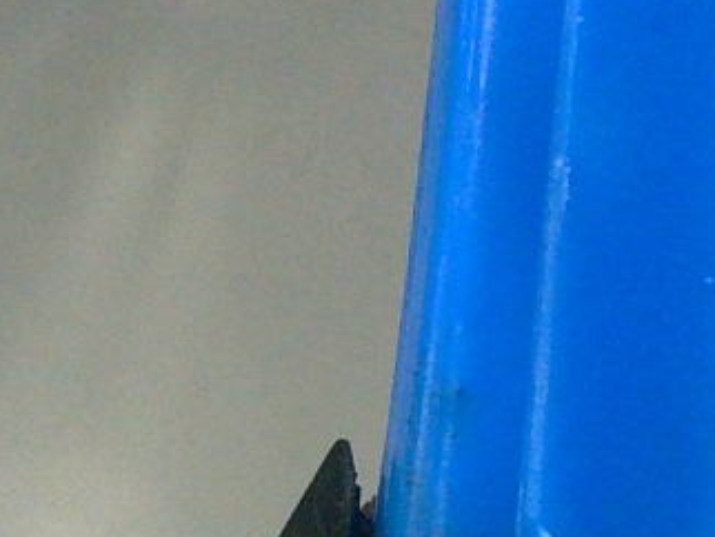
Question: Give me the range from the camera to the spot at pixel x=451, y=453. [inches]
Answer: Close to 2.7 inches.

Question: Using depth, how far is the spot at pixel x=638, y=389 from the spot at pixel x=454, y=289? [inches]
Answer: My estimate is 0.6 inches.

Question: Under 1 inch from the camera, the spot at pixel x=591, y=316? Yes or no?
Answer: no

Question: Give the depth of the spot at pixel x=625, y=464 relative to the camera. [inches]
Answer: It's about 2.3 inches away.

